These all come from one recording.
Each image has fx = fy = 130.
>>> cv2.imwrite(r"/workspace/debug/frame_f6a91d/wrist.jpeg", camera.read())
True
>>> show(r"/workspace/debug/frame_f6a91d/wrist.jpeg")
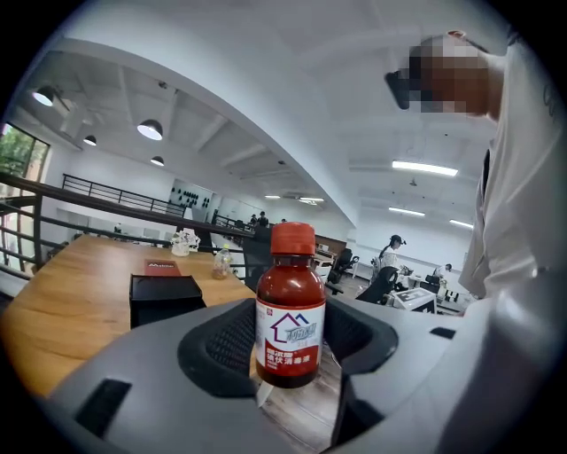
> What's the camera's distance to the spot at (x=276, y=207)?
6.8 meters
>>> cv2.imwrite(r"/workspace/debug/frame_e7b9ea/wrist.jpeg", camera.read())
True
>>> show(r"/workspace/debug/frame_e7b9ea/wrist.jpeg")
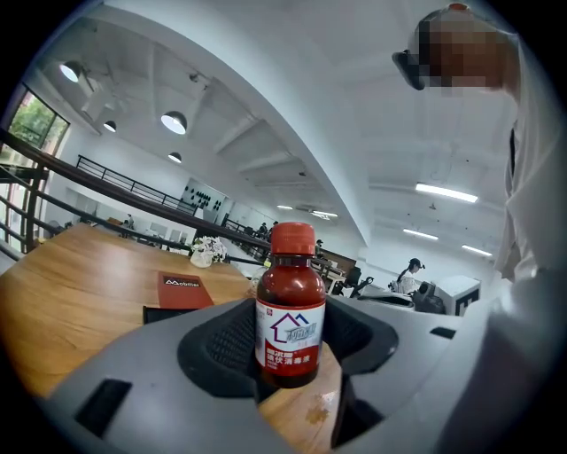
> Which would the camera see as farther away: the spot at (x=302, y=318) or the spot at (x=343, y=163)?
The spot at (x=343, y=163)
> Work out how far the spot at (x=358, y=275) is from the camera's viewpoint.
4.7 meters
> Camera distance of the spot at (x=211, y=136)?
4.0 meters
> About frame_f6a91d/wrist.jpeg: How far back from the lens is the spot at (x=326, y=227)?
6.0 meters
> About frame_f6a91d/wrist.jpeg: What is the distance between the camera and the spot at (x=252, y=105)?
1.1 meters
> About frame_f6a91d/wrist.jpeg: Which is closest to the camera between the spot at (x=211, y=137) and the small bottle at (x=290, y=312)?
The small bottle at (x=290, y=312)
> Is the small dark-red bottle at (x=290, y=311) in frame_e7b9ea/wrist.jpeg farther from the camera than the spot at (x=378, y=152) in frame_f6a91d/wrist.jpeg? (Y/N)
N
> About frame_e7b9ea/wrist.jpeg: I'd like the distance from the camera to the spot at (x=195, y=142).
4.3 meters
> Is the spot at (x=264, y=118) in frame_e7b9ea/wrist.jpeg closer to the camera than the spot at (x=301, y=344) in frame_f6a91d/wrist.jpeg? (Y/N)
N
